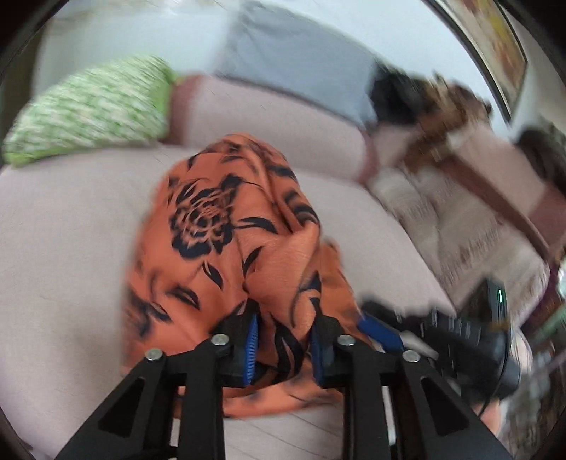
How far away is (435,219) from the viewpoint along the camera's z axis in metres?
0.571

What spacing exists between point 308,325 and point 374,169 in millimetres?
848

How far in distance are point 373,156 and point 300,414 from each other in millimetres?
859

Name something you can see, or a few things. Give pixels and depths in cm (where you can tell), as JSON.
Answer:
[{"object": "pink backrest", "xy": [268, 124], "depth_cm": 58.3}, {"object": "pale pink couch seat", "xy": [63, 219]}, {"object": "fringed white throw", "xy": [470, 230]}, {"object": "grey cushion", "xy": [293, 60], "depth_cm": 55.9}]

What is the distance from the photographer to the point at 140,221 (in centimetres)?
28.7

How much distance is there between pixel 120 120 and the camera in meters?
0.341

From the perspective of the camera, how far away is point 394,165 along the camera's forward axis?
0.763 m

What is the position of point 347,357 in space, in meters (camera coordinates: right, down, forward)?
(0.023, 0.041, 0.067)

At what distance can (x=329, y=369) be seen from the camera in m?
0.064

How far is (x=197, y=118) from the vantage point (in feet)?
1.674

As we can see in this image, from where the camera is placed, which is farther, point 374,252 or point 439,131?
point 439,131

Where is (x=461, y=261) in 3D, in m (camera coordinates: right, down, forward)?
(0.506, 0.052, 0.454)

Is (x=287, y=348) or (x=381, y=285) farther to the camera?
(x=381, y=285)

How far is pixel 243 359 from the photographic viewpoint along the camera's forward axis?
0.069 metres

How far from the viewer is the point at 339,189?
0.657m

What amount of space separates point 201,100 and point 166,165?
0.244 meters

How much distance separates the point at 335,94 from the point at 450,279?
73.4 centimetres

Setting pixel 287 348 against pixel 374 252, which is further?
pixel 374 252
